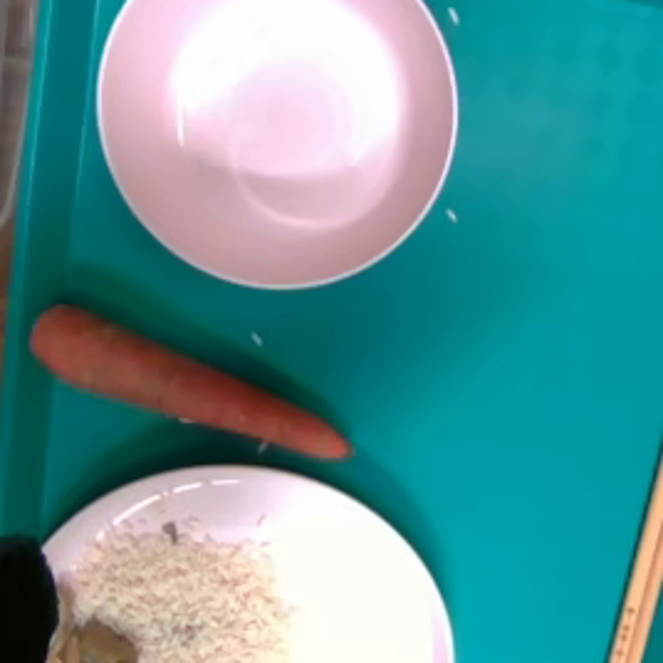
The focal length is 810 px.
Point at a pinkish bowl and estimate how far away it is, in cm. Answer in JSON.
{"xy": [278, 85], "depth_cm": 30.9}
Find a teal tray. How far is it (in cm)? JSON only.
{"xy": [488, 357], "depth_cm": 34.1}
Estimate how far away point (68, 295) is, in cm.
32.0
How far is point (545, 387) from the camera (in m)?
0.347
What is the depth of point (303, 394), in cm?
33.6
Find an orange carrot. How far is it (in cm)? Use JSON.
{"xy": [107, 359], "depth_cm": 29.9}
